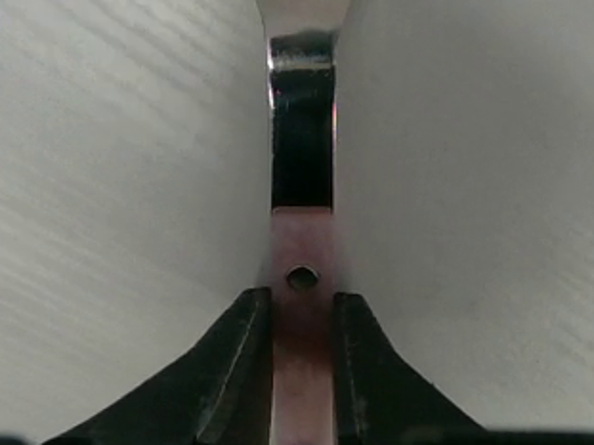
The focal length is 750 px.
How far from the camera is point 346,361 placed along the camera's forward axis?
103mm

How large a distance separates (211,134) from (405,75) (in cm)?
3.7

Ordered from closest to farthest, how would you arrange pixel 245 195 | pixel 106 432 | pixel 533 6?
1. pixel 106 432
2. pixel 533 6
3. pixel 245 195

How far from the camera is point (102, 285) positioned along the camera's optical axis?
157 millimetres

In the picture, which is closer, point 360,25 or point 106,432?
point 106,432

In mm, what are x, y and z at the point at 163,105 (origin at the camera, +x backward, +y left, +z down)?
(-136, 24, -21)

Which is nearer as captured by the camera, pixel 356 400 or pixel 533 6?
pixel 356 400

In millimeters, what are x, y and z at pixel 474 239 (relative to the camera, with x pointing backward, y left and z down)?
(-145, -35, 3)

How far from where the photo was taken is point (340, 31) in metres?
0.123

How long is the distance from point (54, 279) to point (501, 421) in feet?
0.337

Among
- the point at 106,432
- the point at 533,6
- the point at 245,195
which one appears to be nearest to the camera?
the point at 106,432

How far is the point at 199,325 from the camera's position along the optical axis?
0.160 meters

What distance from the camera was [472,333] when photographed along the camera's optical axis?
0.512ft

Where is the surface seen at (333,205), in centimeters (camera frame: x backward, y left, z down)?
(-13.7, -0.7, -0.3)

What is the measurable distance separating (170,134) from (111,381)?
6.3cm

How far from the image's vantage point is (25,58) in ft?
0.440

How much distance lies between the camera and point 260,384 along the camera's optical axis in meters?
0.114

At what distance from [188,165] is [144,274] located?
0.089 ft

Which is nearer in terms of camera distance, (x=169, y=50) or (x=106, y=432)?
(x=106, y=432)

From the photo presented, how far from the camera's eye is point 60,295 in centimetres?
15.9

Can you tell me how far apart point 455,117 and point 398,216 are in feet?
0.074

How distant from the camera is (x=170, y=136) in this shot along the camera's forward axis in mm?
139

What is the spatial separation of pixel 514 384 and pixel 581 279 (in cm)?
3.0
